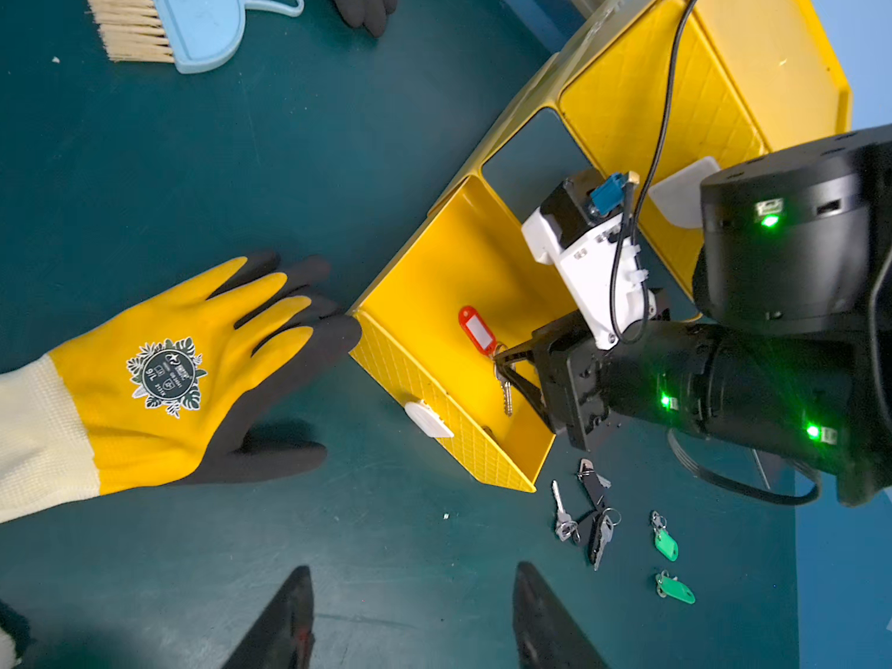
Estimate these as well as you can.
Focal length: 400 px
Query: How far forward until the jaws are level with the yellow glove at (x=136, y=407)? Reply in plain English.
Result: Approximately 11.1 centimeters.
Query: I need to line up with the yellow glove at (x=136, y=407). How far sideways? Reply in plain English.
Result: From here, 14.8 centimeters left.
